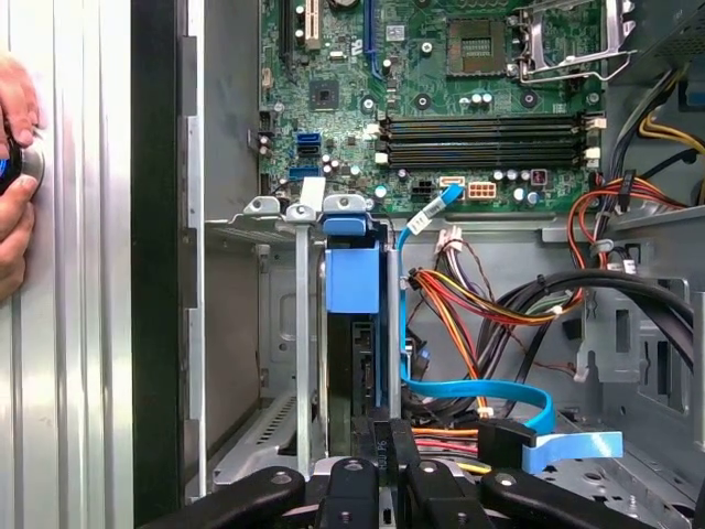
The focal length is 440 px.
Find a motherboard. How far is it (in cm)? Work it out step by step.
Location: (398, 99)
Edges: (261, 108), (602, 108)
Apparent span = 602 - 261 = 341 px
Real span ≈ 24.7 cm
Distance from the camera = focal length * real span / apparent span = 440 * 24.7 / 341 = 31.9 cm
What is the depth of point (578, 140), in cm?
30.1
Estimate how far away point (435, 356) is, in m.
0.331
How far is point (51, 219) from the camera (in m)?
0.360
